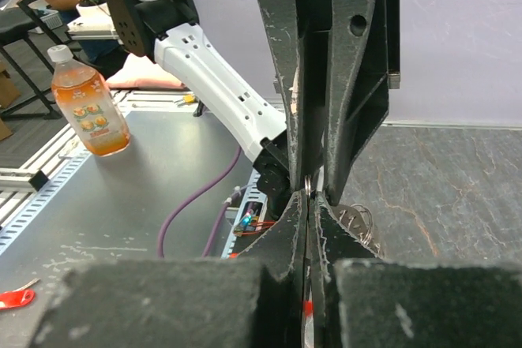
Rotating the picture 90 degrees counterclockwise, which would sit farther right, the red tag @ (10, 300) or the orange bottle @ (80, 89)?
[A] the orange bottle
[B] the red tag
[B] the red tag
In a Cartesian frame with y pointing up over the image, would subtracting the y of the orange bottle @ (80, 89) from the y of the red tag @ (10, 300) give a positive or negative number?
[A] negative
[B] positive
[A] negative
